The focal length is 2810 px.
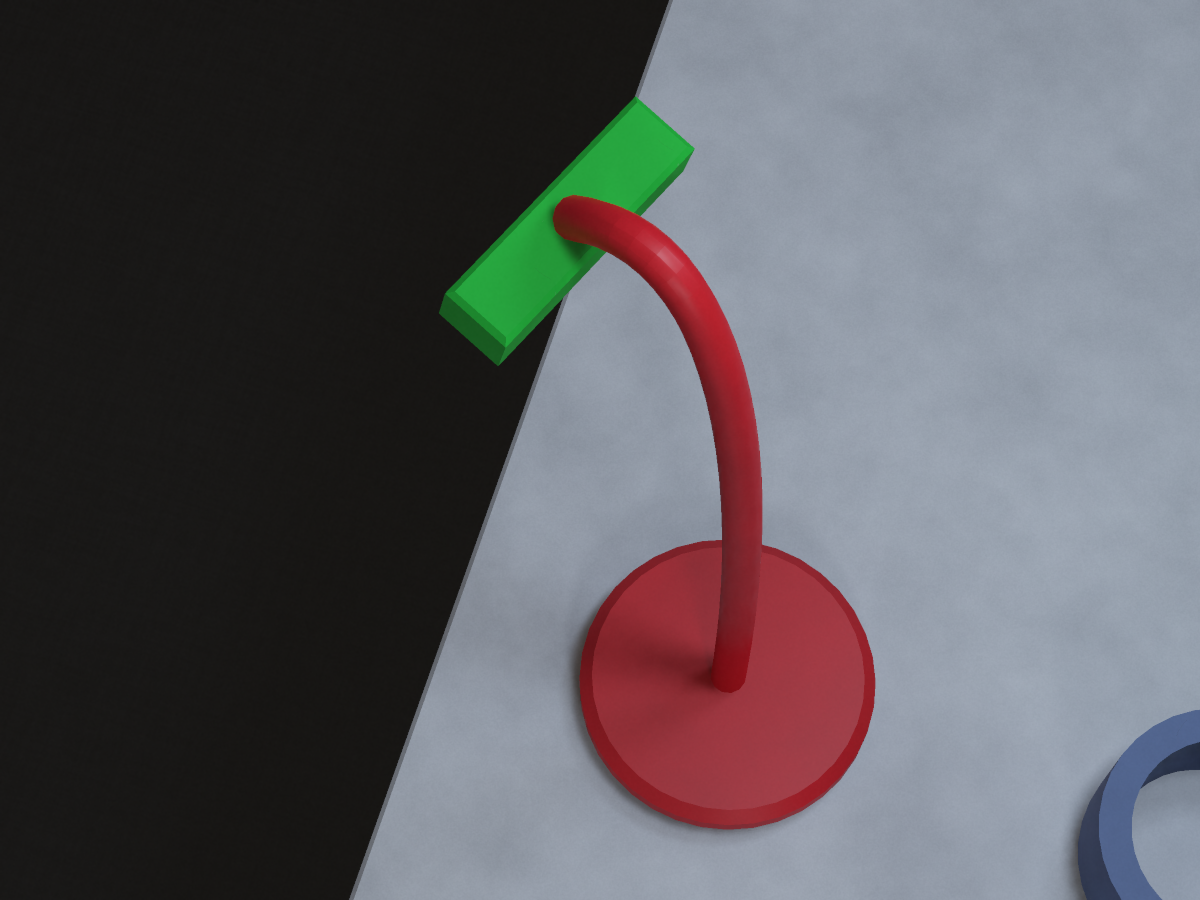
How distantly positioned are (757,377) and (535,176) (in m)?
1.02

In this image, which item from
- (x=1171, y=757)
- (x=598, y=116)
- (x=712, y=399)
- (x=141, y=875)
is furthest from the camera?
(x=598, y=116)

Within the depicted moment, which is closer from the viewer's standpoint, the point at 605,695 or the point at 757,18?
the point at 605,695

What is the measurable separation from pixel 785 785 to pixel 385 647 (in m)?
0.96

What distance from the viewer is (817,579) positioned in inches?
45.69

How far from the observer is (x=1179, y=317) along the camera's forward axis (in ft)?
4.01

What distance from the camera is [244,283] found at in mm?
2168

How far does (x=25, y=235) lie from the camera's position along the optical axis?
7.154 feet

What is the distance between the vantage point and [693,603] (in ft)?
3.79

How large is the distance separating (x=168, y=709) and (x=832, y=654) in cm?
99.3

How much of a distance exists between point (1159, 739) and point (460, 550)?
40.93 inches

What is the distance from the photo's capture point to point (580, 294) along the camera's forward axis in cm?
122.4

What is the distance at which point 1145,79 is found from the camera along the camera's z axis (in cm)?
126.5

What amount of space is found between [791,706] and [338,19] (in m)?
1.23

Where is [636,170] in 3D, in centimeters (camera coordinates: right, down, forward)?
(1.1, -8.7, 87.6)

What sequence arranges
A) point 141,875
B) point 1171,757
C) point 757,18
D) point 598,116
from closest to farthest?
point 1171,757 → point 757,18 → point 141,875 → point 598,116

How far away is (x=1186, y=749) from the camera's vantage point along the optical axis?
1113 millimetres

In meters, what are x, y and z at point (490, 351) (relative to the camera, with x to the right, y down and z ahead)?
(-0.034, -0.031, 0.872)

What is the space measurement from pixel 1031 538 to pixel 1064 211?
0.15 meters

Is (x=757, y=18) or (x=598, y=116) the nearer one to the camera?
(x=757, y=18)

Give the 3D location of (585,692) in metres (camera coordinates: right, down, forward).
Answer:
(-0.006, 0.099, 1.145)

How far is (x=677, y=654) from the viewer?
1.15 metres

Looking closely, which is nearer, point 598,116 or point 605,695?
point 605,695
